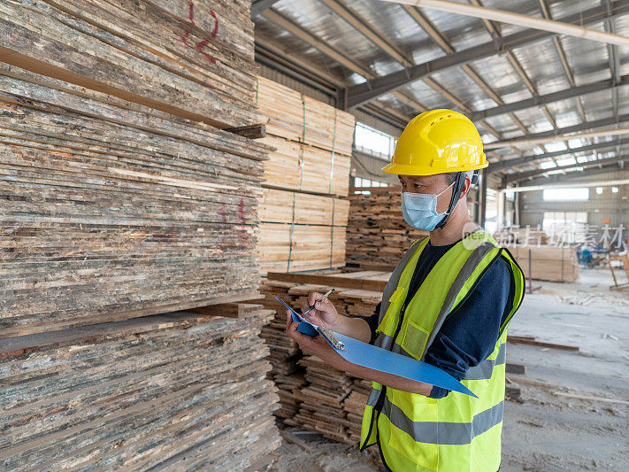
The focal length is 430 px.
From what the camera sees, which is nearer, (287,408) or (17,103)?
(17,103)

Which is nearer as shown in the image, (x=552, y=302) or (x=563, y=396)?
(x=563, y=396)

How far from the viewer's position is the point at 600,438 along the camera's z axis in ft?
13.8

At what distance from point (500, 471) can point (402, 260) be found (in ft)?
8.48

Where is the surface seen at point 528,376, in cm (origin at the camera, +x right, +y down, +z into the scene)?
(293, 193, 595)

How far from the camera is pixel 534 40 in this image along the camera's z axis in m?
10.3

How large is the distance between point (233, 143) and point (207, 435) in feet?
5.98

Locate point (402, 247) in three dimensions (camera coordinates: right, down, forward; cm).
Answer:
(127, 17, 621)

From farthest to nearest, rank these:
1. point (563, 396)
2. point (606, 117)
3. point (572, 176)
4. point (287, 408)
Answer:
point (572, 176), point (606, 117), point (563, 396), point (287, 408)

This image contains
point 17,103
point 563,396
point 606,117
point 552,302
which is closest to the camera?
point 17,103

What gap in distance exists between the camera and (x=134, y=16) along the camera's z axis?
6.90ft

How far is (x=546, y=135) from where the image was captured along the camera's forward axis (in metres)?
19.8

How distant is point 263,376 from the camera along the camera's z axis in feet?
10.2

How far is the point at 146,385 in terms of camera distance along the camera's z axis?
228 cm

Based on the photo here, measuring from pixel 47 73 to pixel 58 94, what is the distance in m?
0.15

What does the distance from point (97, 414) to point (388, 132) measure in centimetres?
1640

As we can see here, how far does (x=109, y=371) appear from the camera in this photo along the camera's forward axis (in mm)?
2086

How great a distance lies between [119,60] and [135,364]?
153 centimetres

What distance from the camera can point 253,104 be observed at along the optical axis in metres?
3.01

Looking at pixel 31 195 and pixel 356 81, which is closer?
pixel 31 195

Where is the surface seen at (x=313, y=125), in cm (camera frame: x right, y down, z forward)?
(-1, -128, 496)

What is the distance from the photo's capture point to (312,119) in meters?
4.94

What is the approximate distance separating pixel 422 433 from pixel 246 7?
278 cm
